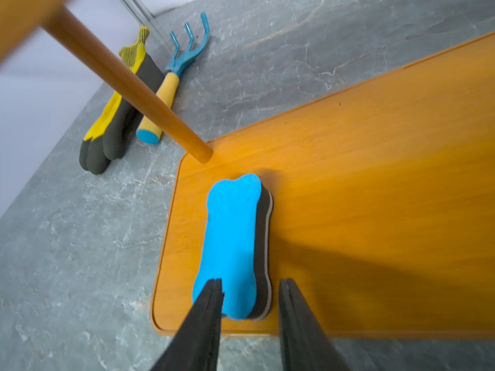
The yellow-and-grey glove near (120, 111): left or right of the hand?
Looks like left.

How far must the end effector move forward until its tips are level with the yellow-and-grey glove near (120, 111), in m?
It's 0.222 metres.

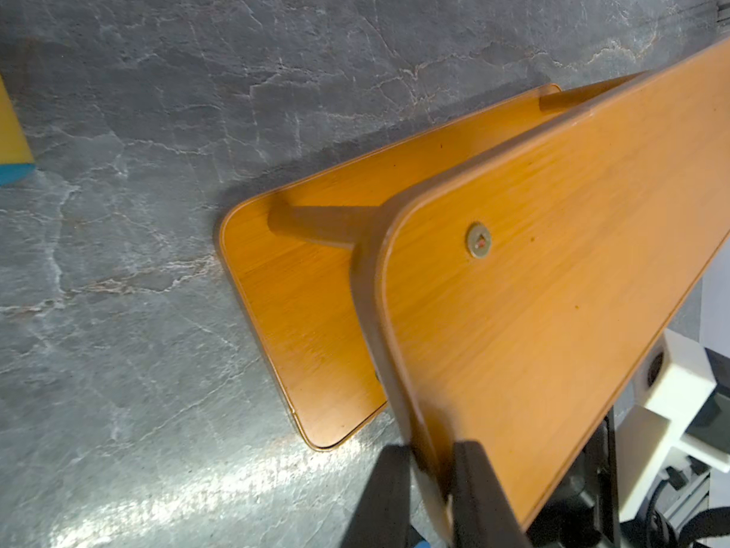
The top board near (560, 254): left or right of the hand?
Looks like right.

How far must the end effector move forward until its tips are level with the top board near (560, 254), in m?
It's 0.040 metres.

